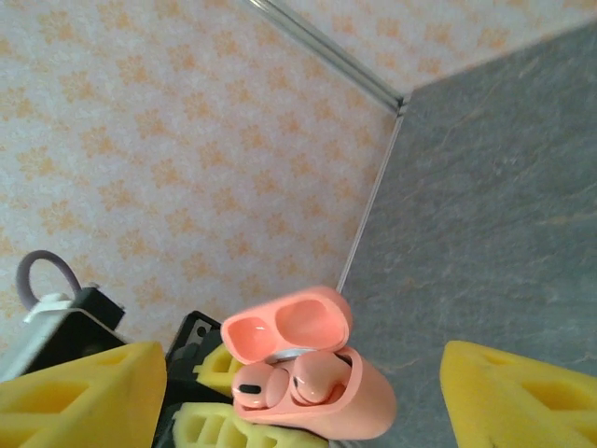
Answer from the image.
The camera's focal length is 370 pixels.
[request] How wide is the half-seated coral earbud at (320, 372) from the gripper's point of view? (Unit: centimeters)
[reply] ~1.7 cm
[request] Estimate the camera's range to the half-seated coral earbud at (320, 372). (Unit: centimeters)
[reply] ~11.0 cm
